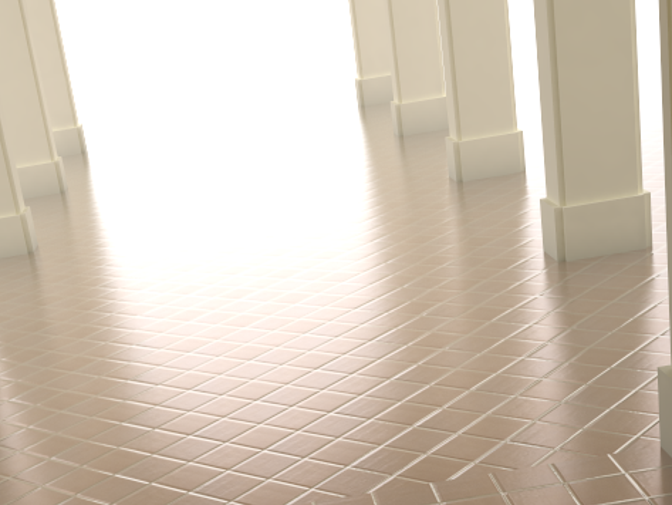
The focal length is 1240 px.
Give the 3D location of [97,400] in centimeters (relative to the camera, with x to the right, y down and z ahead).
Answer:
(-159, 98, 817)

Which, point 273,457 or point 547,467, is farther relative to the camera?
point 273,457

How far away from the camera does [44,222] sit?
15.0m

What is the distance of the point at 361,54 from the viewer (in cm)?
2098

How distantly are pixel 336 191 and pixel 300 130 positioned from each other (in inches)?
214

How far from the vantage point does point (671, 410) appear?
6085mm

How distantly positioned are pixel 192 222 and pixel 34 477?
6.88 m

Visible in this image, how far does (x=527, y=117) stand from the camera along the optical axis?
1737 cm

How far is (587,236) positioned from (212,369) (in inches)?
128

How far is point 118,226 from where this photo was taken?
14028 millimetres

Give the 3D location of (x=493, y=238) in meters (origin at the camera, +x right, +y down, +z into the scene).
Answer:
(1.35, -0.10, 11.04)

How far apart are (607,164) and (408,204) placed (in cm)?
336

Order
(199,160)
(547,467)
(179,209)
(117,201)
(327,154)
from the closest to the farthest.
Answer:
(547,467), (179,209), (117,201), (327,154), (199,160)

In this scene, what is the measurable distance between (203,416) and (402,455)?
1.54 meters

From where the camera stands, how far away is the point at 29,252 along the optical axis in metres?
13.3

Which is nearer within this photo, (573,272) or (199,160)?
(573,272)

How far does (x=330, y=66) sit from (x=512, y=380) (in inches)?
866

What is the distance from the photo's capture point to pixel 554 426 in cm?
674

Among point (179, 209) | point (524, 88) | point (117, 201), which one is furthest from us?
point (524, 88)

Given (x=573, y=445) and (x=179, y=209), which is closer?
(x=573, y=445)

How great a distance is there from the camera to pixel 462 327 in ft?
28.4

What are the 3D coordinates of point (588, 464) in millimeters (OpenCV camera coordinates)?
(1251, 1050, 6198)

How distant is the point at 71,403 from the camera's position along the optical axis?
26.8 feet
